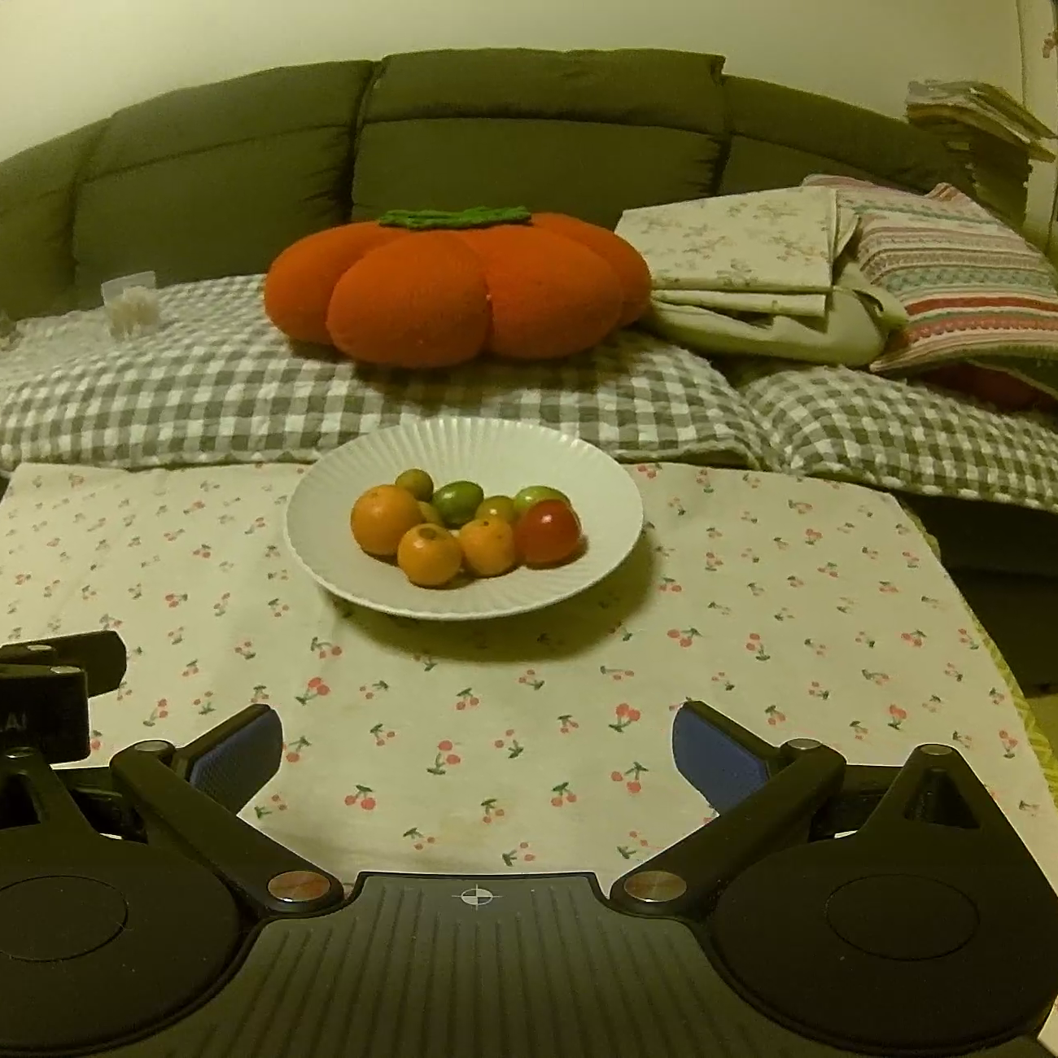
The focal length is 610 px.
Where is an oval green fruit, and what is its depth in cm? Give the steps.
Pixel: (534, 494)
Edges: (513, 504), (563, 493)
Apparent size = √((563 − 513)² + (504 − 493)²) = 51 px
Real size ≈ 3.0 cm
Distance = focal length × real size / apparent size = 610 × 3.0 / 51 = 35.9 cm
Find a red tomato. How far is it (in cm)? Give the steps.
Pixel: (548, 534)
Edges: (517, 548), (577, 518)
Apparent size = √((577 − 517)² + (548 − 518)²) = 67 px
Real size ≈ 3.6 cm
Distance = focal length × real size / apparent size = 610 × 3.6 / 67 = 32.8 cm
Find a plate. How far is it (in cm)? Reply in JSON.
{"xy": [507, 456], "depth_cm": 41.7}
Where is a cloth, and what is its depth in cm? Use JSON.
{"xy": [792, 604], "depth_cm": 32.8}
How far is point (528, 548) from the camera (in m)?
0.328
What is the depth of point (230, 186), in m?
0.802
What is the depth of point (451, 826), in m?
0.229
